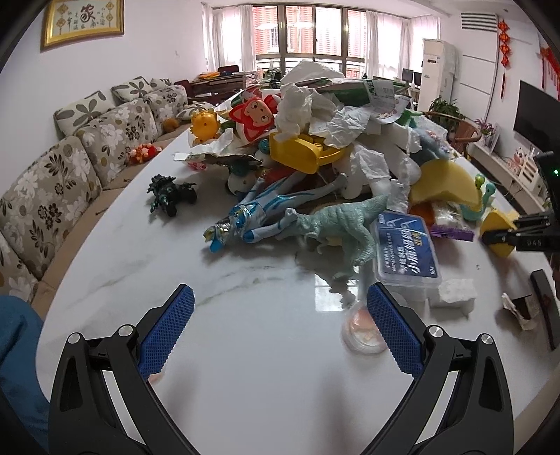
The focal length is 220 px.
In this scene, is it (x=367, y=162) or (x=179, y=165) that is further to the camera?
(x=179, y=165)

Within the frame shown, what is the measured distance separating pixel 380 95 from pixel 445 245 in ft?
0.637

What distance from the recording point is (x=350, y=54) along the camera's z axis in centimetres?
327.4

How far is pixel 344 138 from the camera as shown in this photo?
0.666ft

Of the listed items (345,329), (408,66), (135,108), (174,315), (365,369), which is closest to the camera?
(174,315)

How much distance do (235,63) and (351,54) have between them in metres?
2.444

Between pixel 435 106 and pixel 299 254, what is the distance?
129.66 inches

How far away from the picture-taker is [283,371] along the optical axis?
0.127 meters

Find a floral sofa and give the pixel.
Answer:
(70, 168)

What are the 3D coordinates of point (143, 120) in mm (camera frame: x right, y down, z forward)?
(-1171, -912, 1395)

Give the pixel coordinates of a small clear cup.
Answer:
(360, 333)

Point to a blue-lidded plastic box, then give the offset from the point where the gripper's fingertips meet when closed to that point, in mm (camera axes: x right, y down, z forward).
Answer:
(406, 249), offset (109, -16, 35)

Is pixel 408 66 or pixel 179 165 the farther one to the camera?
pixel 408 66

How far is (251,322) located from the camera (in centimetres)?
15.6

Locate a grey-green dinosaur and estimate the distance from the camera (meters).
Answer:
(336, 224), 0.172 meters

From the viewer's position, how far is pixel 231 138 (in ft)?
0.872

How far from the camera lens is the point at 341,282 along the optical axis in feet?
0.590

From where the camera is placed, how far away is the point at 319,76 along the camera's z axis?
295mm

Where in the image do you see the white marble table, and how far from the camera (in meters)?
[245, 350], 0.139 meters

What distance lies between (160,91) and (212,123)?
2.091 metres

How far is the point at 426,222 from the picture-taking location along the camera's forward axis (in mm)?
193

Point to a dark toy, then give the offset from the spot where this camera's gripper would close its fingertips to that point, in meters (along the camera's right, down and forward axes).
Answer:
[171,194], offset (-0.144, -0.078, 0.126)

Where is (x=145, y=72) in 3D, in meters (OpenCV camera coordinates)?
(-1.421, -1.623, 1.463)
